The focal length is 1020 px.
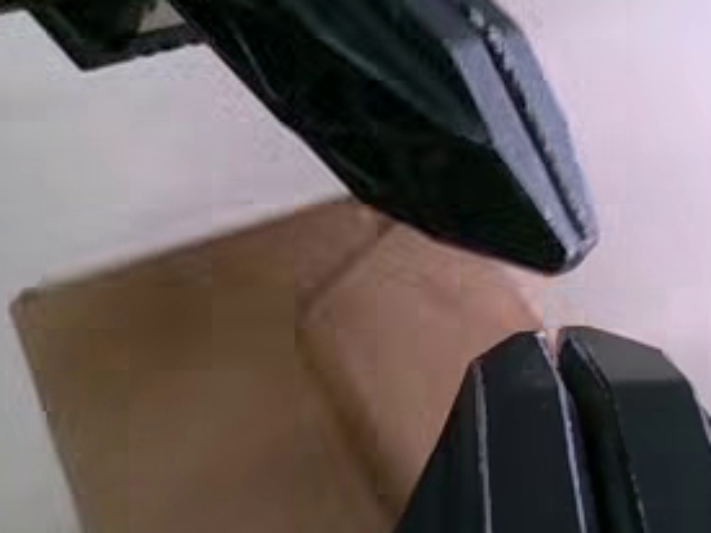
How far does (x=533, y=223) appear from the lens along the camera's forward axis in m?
0.13

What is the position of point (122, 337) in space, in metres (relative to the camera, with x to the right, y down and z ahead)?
(-0.030, 0.010, 0.138)

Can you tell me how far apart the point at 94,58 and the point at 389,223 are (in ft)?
0.17

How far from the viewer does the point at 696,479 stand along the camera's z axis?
0.224ft

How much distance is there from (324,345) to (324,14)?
4.1 centimetres

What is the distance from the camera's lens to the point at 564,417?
0.07 meters

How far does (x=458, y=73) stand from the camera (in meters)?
0.12

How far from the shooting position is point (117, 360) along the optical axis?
0.447ft

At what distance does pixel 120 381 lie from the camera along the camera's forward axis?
13.5 centimetres

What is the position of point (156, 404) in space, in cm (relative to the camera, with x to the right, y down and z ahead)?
(-2.5, 1.8, 13.1)

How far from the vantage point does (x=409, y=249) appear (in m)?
0.14

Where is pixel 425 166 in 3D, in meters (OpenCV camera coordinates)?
(0.009, -0.012, 0.130)

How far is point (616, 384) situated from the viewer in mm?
77

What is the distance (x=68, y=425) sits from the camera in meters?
0.13
